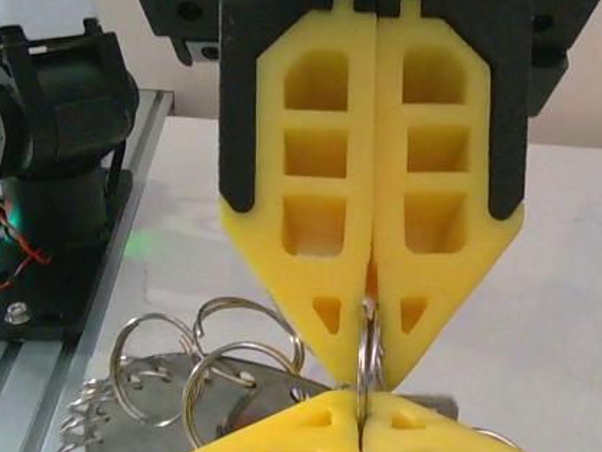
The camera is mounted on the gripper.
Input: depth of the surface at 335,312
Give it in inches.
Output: roughly 3.8 inches
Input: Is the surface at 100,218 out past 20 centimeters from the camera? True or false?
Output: true
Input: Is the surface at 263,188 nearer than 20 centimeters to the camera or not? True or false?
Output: true
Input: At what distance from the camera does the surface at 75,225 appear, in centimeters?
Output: roughly 39.2 centimeters
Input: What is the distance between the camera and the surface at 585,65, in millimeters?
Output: roughly 698 millimeters
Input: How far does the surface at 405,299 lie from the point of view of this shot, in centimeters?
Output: roughly 9.3 centimeters
